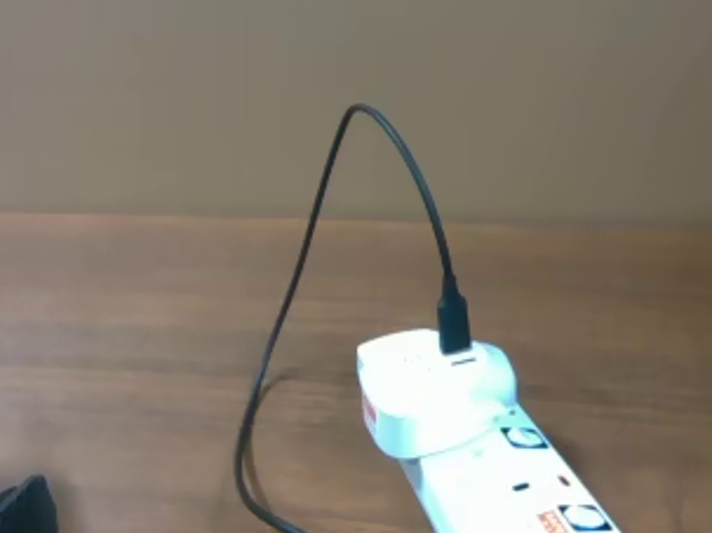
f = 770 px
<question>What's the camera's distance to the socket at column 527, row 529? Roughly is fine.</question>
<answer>about 0.30 m</answer>
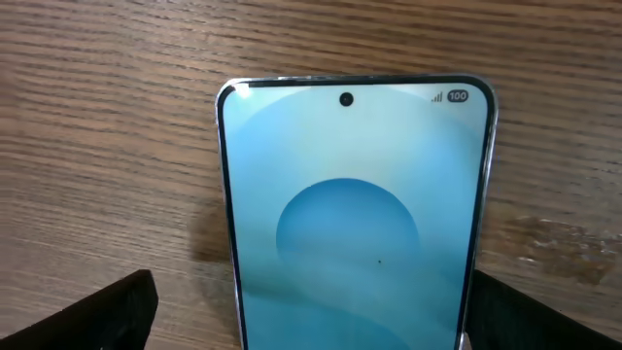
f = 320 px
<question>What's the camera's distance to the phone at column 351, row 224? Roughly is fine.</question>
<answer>about 0.09 m</answer>
